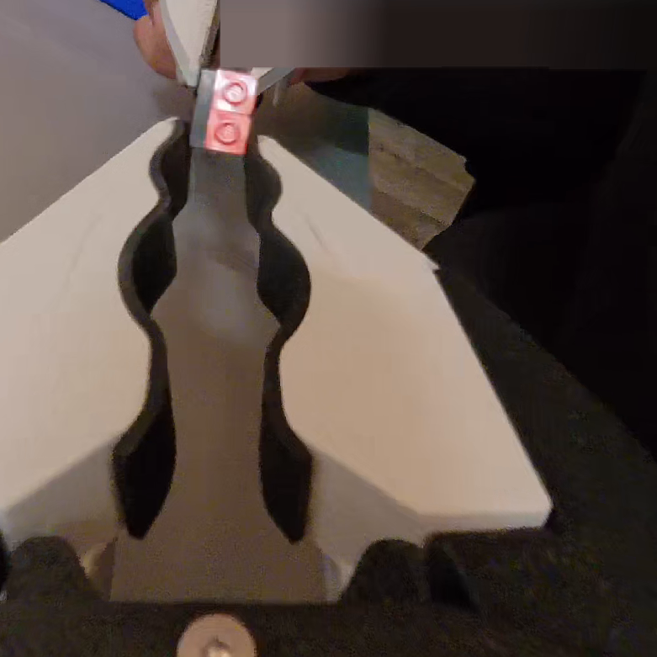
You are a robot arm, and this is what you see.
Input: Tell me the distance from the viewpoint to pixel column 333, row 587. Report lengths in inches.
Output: 8.2 in.
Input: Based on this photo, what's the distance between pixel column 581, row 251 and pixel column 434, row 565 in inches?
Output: 9.3 in.
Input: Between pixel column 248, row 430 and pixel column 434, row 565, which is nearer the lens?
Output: Pixel column 434, row 565.
